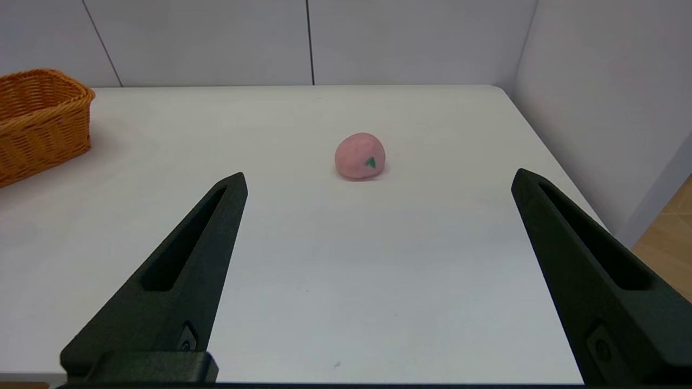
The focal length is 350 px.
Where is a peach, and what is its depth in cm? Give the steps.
Pixel: (360, 155)
Opposite edges: (335, 163), (384, 150)
Apparent size = sqrt((384 - 335)^2 + (163 - 150)^2) = 51 px
True size ≈ 6.2 cm
Distance = focal length * true size / apparent size = 350 * 6.2 / 51 = 42.5 cm
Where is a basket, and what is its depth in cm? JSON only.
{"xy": [38, 124], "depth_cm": 42.5}
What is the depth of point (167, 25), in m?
0.605
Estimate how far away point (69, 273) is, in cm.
32.4
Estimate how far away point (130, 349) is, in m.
0.064
